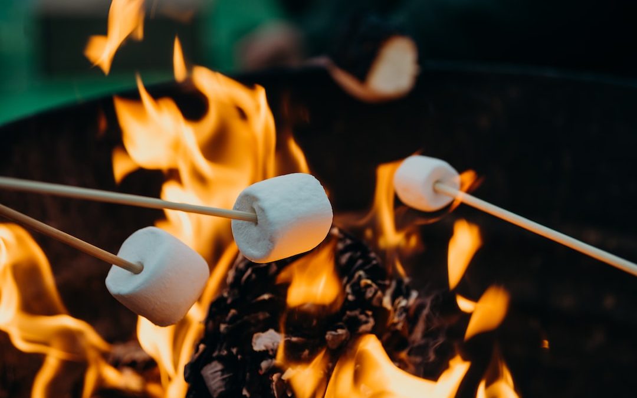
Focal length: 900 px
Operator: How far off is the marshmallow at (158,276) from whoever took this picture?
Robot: Roughly 29.1cm
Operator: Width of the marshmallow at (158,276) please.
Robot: Roughly 2.7cm
